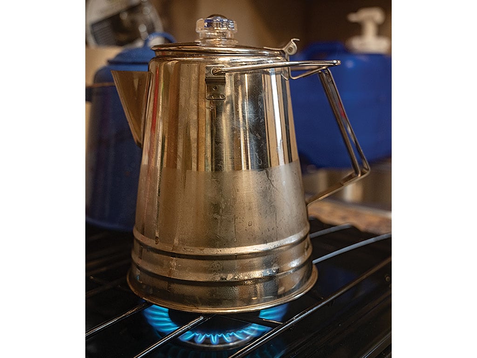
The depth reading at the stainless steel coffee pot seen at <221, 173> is 25.2 inches.
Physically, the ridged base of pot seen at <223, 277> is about 6.6 inches in length.
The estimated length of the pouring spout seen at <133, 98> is 2.8 inches.
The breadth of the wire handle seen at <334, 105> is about 4.1 inches.
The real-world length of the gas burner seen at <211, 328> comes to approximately 4.4 inches.
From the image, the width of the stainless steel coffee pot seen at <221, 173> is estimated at 10.1 inches.
